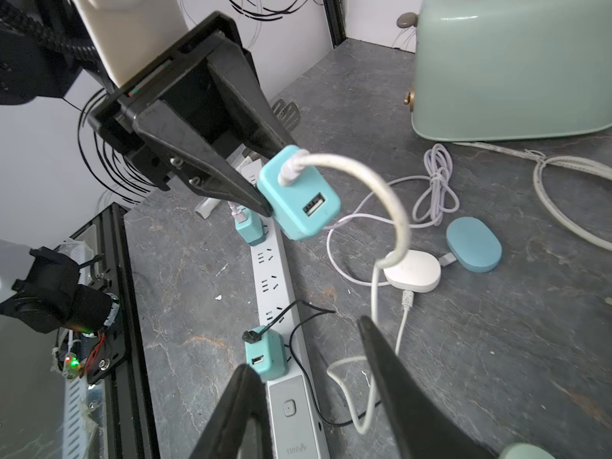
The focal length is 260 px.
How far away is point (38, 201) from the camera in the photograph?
57.1cm

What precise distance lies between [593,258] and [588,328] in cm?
7.4

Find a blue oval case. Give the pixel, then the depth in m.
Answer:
(473, 244), 0.305 m

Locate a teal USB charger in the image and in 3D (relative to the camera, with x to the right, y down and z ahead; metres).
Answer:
[297, 194], at (-0.004, -0.016, 0.127)

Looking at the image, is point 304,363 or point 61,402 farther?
point 61,402

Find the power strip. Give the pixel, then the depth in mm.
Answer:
(277, 285), 357 mm

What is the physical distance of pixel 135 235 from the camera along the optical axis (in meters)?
0.551

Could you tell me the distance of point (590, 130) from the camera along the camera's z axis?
0.314 metres

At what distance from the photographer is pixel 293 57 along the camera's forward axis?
72.2 centimetres

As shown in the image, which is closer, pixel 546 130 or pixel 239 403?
pixel 239 403

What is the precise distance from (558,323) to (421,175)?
0.217 metres

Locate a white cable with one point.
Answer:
[390,194]

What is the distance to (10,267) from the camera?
0.341m

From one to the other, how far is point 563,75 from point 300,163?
1.175ft

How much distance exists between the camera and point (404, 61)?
0.582 m

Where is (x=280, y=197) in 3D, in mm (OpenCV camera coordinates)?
(-12, -15, 124)

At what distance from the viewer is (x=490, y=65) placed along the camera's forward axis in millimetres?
297

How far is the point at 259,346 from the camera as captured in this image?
28.8cm

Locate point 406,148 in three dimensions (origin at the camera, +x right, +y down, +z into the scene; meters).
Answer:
(0.168, -0.128, 0.434)

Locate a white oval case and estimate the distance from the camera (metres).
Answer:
(413, 271), 0.302 metres

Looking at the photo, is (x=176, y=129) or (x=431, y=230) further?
(x=431, y=230)

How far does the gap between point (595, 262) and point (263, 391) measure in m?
0.374
